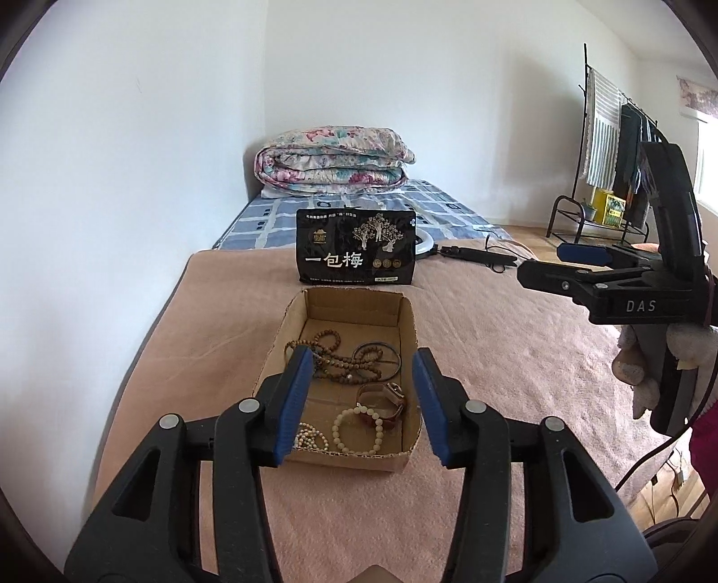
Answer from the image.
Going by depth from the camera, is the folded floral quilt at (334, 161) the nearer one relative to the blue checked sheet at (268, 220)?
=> no
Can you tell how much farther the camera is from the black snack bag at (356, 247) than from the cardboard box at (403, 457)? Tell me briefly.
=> The black snack bag at (356, 247) is 327 mm farther back.
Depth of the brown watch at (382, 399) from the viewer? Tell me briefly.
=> 327 mm or so.
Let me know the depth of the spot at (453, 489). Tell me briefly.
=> 222 mm from the camera.
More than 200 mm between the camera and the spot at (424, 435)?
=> yes
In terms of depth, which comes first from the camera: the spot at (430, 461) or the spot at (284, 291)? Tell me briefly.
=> The spot at (430, 461), I think.
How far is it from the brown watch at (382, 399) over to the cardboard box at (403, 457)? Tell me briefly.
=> My estimate is 115 mm.
